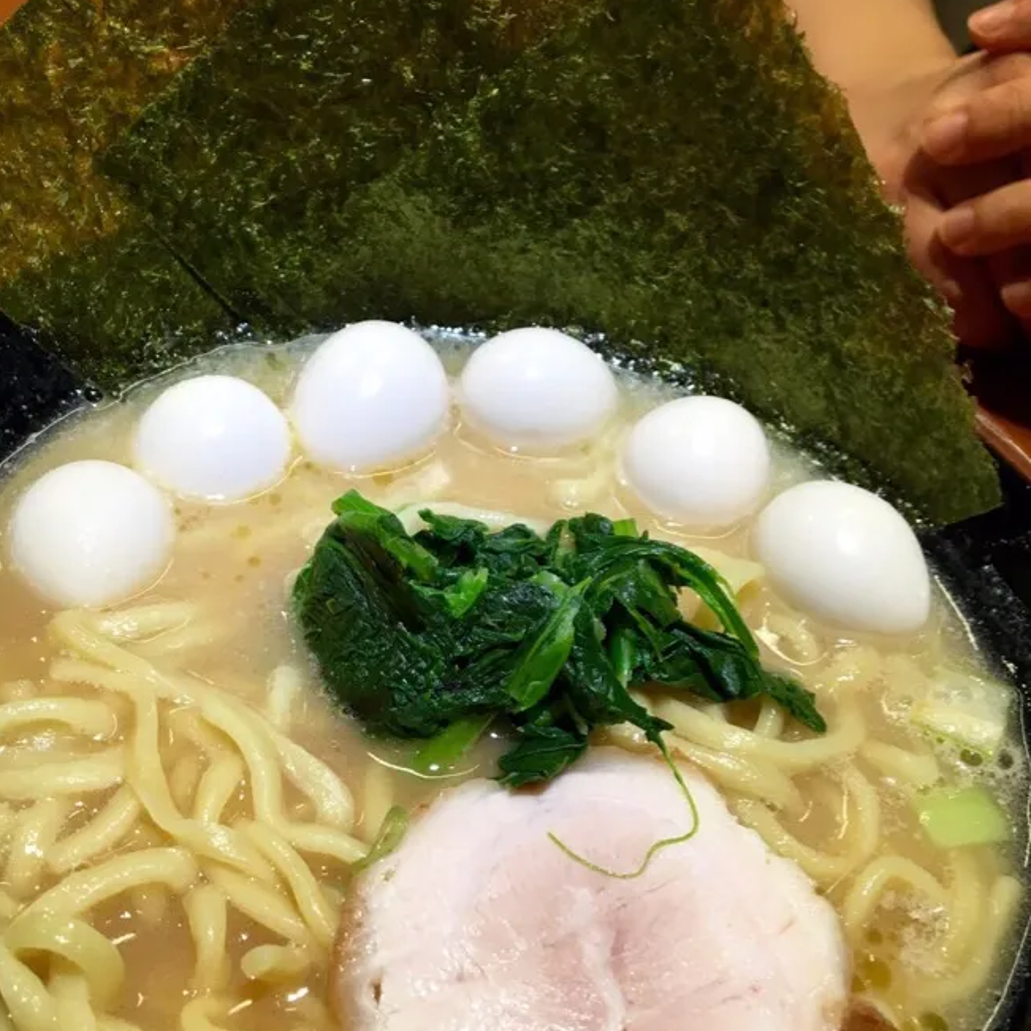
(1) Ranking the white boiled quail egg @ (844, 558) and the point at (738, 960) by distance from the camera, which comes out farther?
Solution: white boiled quail egg @ (844, 558)
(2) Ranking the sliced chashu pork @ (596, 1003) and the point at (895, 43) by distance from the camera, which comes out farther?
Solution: point at (895, 43)
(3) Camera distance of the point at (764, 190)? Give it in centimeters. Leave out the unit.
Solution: 33.8
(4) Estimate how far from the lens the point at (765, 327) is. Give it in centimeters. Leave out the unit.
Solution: 35.4
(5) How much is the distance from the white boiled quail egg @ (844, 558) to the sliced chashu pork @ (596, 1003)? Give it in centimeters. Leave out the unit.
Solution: 9.6
